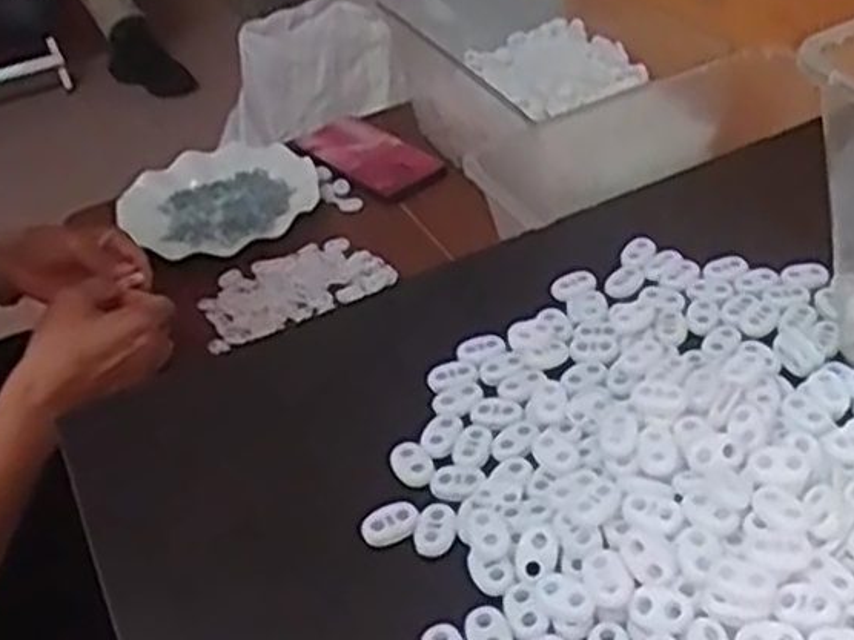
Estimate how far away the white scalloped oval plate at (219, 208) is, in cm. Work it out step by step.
Opposite edges: (116, 220), (318, 184)
Actual span ≈ 19.9 cm
Apparent span = sqrt((318 - 116)^2 + (220 - 184)^2) = 205 px
Focal length ≈ 1030 px
Distance = focal length * actual span / apparent span = 1030 * 19.9 / 205 = 100.0 cm
